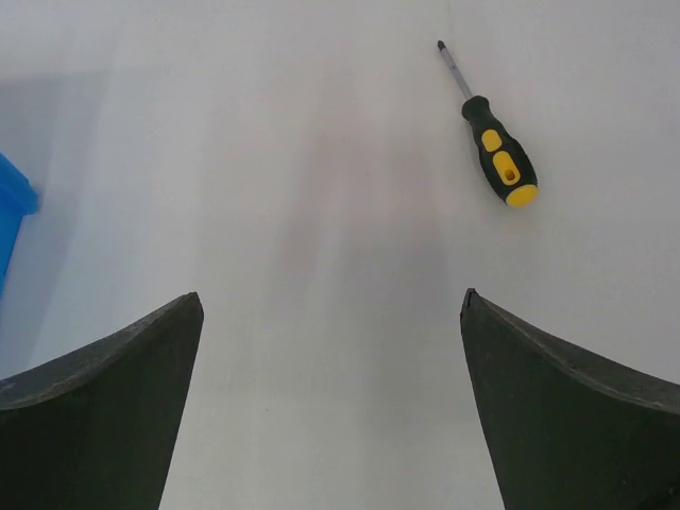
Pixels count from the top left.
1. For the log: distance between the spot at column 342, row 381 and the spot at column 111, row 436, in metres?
Just about 0.152 metres.
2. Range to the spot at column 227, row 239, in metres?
About 0.278 metres from the camera.
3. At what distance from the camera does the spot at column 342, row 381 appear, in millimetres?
The depth is 231 millimetres.
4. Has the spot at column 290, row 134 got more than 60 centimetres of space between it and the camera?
no
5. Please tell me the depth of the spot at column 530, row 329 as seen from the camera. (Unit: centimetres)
The camera is 11.4 centimetres from the spot at column 530, row 329.
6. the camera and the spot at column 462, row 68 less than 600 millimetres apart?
yes
